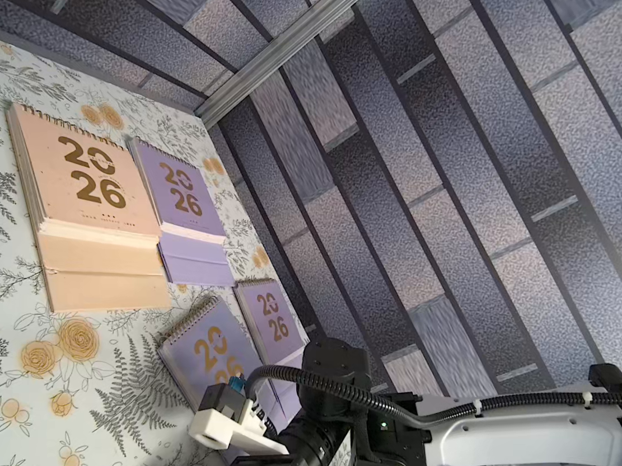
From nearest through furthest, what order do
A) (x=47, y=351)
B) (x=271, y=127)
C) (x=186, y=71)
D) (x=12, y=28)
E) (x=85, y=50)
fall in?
(x=47, y=351) < (x=12, y=28) < (x=85, y=50) < (x=186, y=71) < (x=271, y=127)

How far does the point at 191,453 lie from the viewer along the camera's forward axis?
369mm

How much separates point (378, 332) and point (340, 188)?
298mm

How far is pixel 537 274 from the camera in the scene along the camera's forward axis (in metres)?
0.731

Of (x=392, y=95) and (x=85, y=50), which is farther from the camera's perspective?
(x=392, y=95)

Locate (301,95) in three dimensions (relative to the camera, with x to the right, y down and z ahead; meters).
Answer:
(-0.025, -0.270, 0.835)

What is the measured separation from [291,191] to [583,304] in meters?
0.575

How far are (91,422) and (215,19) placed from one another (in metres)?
0.622

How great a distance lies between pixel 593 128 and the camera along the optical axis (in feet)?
2.298

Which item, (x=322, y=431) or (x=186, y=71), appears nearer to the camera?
(x=322, y=431)

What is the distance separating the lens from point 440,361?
78.1cm

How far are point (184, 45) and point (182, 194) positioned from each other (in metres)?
0.271

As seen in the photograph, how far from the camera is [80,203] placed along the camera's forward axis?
378 millimetres

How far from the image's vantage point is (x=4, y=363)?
253 mm

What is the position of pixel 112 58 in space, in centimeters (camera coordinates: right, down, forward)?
(-31.8, -25.9, 59.5)

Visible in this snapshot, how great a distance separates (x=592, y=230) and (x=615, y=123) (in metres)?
0.162

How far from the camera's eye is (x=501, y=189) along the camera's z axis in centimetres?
73.9

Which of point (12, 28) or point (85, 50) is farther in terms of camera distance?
point (85, 50)

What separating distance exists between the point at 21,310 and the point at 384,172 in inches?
26.02

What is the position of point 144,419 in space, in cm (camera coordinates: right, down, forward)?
(-16.3, 17.1, 33.9)

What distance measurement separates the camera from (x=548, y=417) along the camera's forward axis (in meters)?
0.378

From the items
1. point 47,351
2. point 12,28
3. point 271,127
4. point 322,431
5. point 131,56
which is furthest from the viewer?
point 271,127

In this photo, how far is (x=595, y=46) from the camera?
697 millimetres
